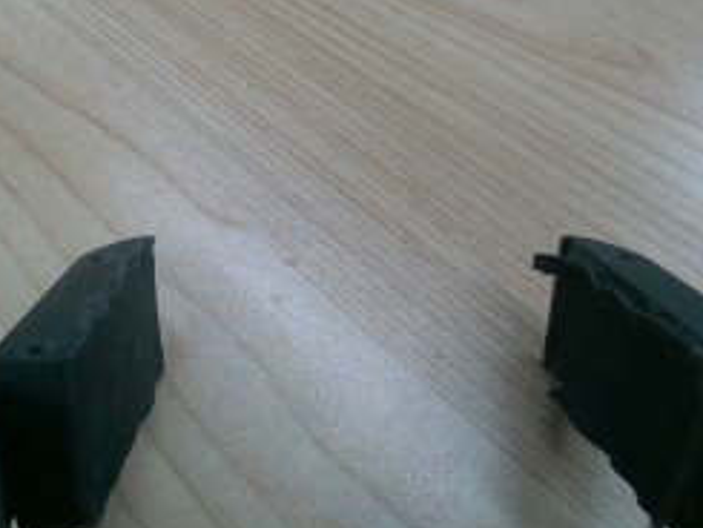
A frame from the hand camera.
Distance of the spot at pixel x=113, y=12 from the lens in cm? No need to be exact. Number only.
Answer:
14
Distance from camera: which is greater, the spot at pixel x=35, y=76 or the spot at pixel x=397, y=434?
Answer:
spot at pixel x=35, y=76
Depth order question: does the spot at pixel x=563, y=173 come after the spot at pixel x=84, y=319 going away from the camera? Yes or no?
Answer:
Yes.
